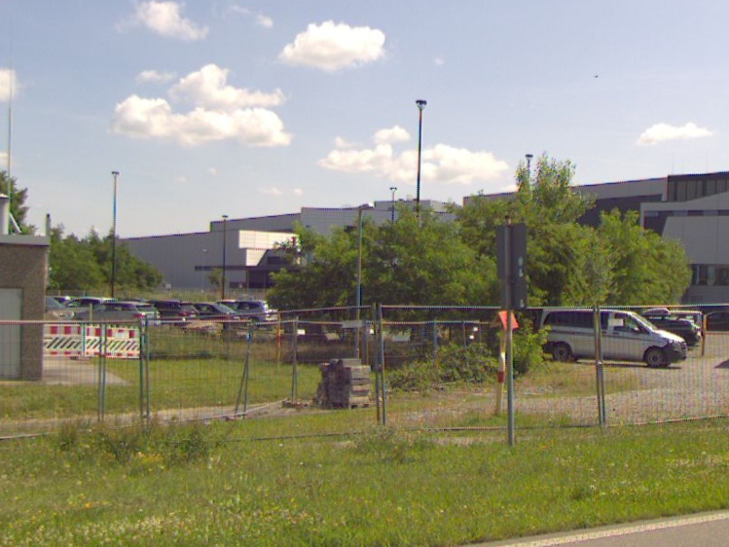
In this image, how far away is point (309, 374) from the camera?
26.7 metres

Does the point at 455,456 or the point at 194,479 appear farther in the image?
the point at 455,456

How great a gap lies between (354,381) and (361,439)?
1103cm

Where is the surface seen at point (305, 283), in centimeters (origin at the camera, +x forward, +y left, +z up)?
(3808, 238, -42)

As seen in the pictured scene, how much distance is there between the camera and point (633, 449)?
31.1 feet

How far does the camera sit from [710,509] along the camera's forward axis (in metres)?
7.36

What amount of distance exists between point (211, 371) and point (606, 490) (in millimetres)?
17869

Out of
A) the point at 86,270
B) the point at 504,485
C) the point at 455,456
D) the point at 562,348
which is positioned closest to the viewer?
the point at 504,485

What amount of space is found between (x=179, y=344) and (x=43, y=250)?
8630 mm

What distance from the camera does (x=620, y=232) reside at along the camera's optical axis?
5224cm

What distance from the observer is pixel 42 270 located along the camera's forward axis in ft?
78.0

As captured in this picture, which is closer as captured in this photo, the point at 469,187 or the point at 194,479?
the point at 194,479

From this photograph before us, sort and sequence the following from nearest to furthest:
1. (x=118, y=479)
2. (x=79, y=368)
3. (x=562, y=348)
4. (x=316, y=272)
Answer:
(x=118, y=479) → (x=79, y=368) → (x=562, y=348) → (x=316, y=272)

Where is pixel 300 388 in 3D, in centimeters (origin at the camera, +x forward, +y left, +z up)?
(2461, 165, -288)

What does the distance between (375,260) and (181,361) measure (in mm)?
8122

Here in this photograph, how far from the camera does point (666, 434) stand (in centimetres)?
1153

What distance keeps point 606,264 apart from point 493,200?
50.4 feet

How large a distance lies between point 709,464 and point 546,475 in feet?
6.36

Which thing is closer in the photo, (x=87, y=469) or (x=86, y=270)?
(x=87, y=469)

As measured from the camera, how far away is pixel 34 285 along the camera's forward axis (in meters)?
22.8

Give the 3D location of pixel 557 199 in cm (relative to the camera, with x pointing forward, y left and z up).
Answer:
(4156, -828, 307)

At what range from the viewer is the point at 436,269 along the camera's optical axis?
106 feet

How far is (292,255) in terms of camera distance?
121 feet
